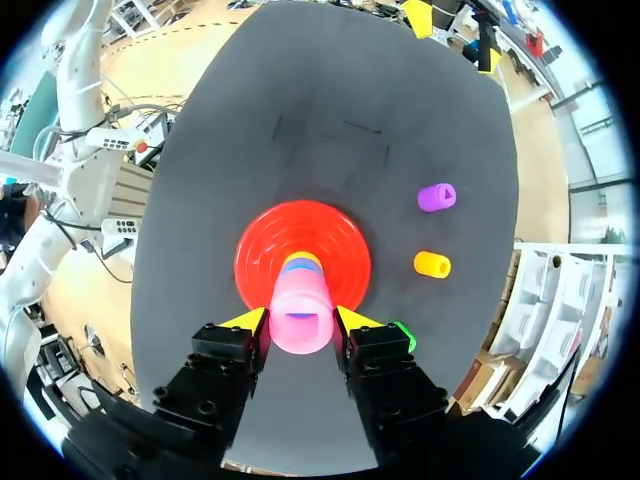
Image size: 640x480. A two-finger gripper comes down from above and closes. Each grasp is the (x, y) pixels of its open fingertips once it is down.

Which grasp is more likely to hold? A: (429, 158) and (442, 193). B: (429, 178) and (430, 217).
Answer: B

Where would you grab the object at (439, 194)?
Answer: [[429, 179], [439, 217]]

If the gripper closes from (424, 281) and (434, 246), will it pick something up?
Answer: Yes

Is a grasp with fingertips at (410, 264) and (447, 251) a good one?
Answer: Yes

